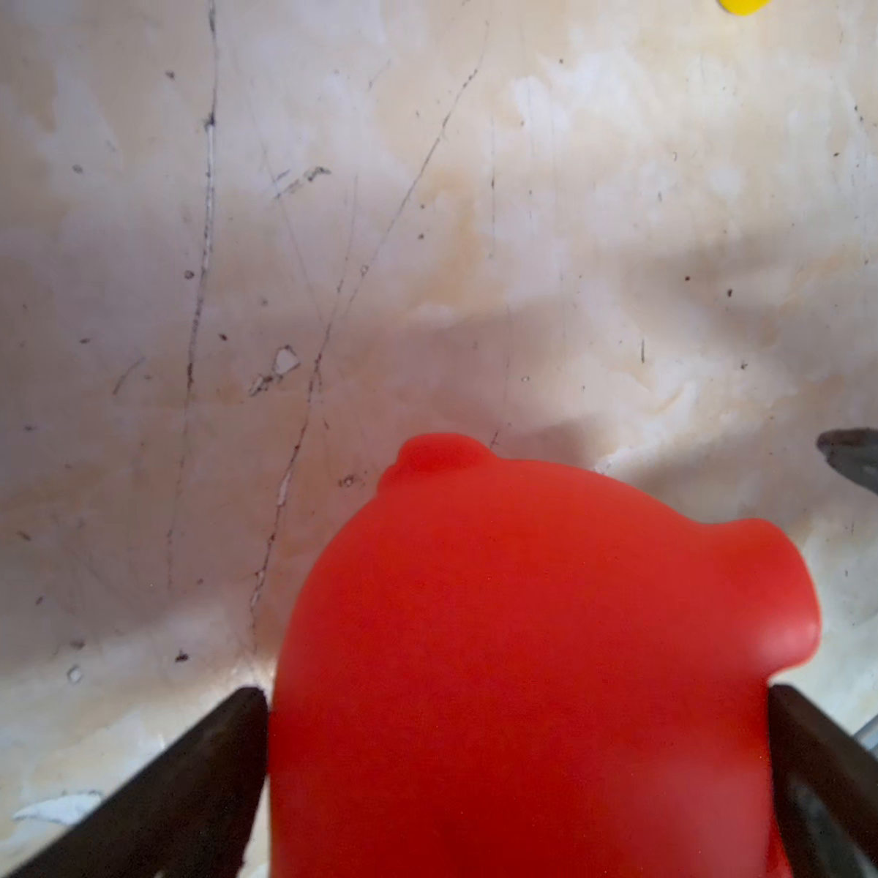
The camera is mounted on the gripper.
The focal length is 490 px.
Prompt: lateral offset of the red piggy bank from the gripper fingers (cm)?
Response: Right by 0.4 cm

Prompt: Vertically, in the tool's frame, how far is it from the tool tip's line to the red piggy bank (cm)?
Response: Up by 2.6 cm

